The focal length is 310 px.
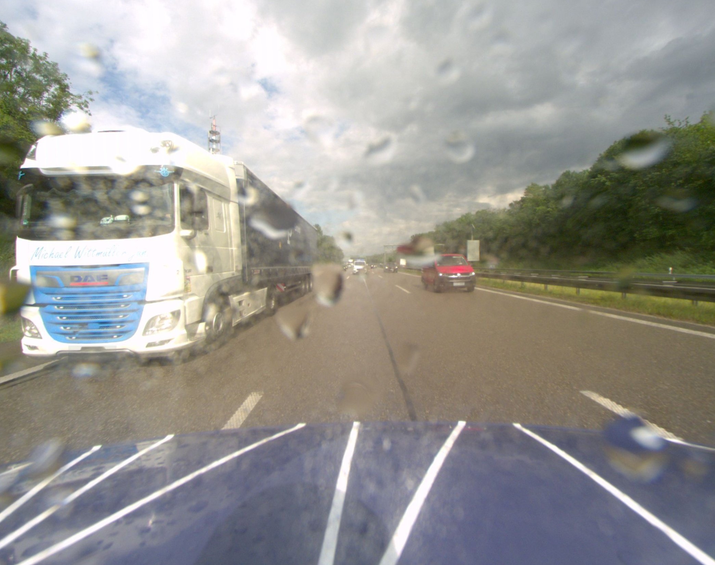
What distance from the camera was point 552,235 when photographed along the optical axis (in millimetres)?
55805

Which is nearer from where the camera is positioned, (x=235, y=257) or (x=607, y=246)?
(x=235, y=257)

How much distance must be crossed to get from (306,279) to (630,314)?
12792 millimetres

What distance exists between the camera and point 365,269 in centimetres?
4557

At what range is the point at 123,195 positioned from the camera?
4709mm

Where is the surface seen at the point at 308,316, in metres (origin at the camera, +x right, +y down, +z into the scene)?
(-1.74, 1.18, 11.00)

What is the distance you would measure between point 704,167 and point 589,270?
15.8 meters

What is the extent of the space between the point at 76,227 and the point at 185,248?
259cm

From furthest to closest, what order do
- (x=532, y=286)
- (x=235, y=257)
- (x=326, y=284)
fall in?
(x=326, y=284)
(x=532, y=286)
(x=235, y=257)

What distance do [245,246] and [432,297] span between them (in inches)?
391

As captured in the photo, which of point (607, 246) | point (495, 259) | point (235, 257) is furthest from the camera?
point (495, 259)

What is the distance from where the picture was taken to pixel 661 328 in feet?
25.0

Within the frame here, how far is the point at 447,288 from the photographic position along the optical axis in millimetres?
16301

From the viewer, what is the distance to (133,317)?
15.0 feet

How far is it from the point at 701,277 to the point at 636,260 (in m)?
13.4

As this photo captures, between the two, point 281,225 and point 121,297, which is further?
point 281,225

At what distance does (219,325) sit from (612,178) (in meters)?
52.7

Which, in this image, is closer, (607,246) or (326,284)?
(326,284)

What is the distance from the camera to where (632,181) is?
36.4m

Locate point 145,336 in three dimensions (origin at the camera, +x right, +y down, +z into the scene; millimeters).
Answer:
(-3116, 783, 4587)

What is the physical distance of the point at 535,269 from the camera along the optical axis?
5568 cm

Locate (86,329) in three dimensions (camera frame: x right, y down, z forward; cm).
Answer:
(-400, 69, 462)

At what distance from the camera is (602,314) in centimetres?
912
